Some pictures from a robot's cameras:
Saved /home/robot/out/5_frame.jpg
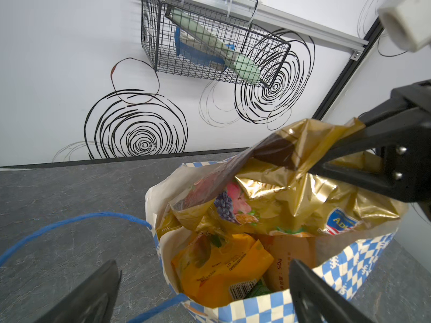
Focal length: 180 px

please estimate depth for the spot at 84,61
396 mm
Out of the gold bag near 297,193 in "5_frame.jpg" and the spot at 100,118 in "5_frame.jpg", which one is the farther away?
the spot at 100,118 in "5_frame.jpg"
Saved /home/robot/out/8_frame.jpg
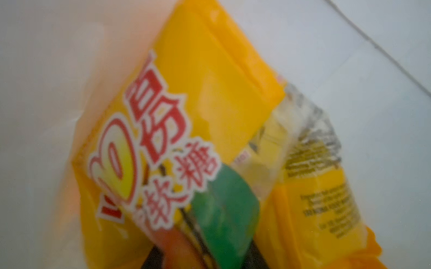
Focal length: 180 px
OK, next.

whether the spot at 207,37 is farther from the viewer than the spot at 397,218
no
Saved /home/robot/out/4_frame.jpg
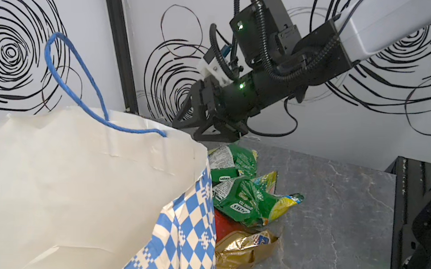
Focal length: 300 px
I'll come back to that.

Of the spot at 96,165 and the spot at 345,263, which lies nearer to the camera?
the spot at 96,165
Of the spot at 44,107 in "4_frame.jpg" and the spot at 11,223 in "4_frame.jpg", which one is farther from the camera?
the spot at 44,107 in "4_frame.jpg"
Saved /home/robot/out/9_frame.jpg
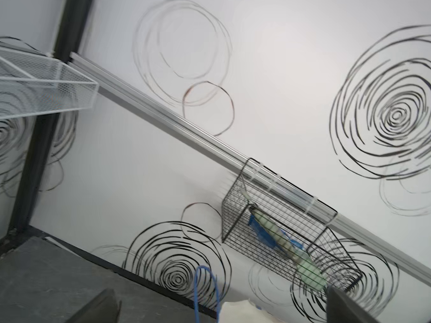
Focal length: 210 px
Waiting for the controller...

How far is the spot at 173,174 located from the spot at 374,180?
497 mm
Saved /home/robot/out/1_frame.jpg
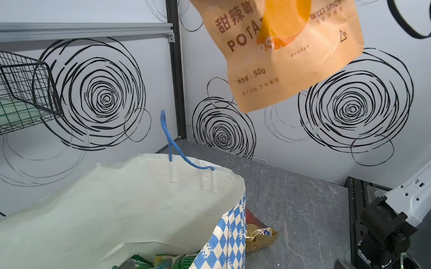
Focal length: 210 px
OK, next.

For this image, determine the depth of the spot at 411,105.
550 mm
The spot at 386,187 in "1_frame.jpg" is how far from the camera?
650 mm
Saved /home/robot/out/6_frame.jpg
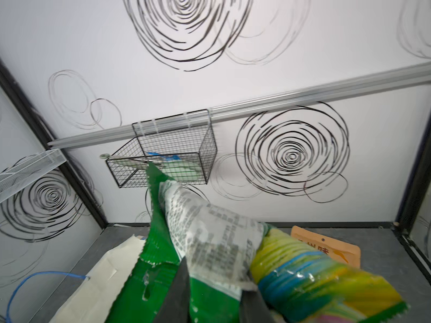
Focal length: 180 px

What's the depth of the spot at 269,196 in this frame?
655 mm
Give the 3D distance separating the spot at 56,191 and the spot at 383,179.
1178 mm
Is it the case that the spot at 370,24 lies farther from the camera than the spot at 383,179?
no
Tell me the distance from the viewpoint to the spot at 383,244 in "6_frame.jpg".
522 mm
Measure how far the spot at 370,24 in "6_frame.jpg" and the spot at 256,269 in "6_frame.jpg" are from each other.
536 mm
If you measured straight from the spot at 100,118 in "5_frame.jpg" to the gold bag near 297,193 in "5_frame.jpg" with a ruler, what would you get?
517 mm
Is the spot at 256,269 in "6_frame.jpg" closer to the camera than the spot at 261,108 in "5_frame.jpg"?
yes
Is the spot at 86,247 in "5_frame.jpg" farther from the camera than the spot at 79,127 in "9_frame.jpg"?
no
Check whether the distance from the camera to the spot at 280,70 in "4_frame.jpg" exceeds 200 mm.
yes
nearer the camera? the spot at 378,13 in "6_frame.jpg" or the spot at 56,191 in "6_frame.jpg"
the spot at 378,13 in "6_frame.jpg"
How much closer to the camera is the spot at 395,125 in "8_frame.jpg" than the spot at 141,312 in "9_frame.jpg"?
410 mm
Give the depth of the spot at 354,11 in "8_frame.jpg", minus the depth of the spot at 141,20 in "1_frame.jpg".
-637 mm
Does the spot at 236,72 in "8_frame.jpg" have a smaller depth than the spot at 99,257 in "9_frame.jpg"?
yes
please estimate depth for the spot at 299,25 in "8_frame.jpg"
87 mm
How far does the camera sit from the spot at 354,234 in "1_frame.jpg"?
498 mm
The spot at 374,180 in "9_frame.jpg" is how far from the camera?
509 mm
